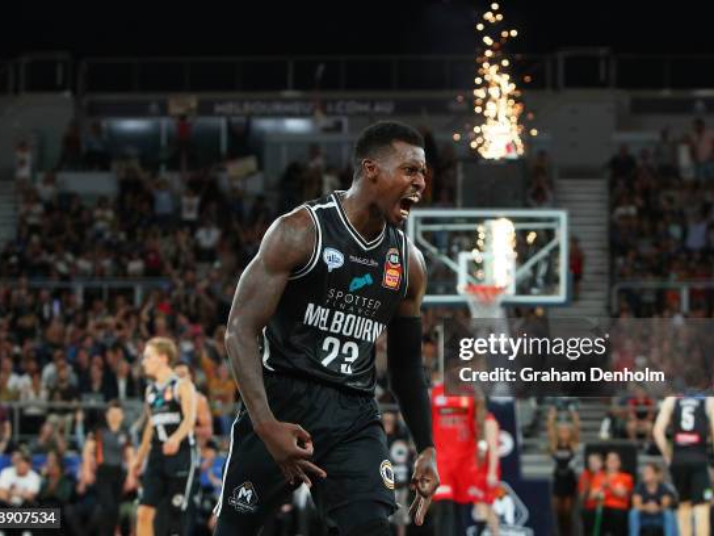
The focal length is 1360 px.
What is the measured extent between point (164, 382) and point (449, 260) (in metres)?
4.98

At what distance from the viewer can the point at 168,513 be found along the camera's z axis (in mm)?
11588

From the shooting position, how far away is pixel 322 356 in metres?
5.38

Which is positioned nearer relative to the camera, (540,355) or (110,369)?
(540,355)

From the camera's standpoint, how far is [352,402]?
542 centimetres

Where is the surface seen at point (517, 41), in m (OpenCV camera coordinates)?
(3.11, -4.38, 26.34)

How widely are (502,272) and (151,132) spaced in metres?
15.2

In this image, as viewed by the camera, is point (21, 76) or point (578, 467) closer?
point (578, 467)

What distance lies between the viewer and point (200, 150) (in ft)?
95.0

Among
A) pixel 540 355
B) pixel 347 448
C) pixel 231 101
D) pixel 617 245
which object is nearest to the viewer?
pixel 347 448

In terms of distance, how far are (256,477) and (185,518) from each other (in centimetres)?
652

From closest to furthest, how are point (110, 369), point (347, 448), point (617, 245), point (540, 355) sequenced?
1. point (347, 448)
2. point (540, 355)
3. point (110, 369)
4. point (617, 245)

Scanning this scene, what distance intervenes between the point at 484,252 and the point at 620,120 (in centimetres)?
1223

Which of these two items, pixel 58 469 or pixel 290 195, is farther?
pixel 290 195

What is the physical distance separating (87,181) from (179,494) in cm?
1634

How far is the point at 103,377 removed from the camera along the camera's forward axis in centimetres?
1807

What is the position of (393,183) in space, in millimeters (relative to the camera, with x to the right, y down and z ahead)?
(141, -330, 5323)

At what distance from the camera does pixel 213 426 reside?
16.5m

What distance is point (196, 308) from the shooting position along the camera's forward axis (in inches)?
828

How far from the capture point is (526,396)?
9129mm

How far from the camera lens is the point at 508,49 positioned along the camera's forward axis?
25144 millimetres

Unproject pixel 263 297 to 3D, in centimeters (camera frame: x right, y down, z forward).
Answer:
(-36, 11, 518)

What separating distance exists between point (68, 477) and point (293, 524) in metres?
2.56
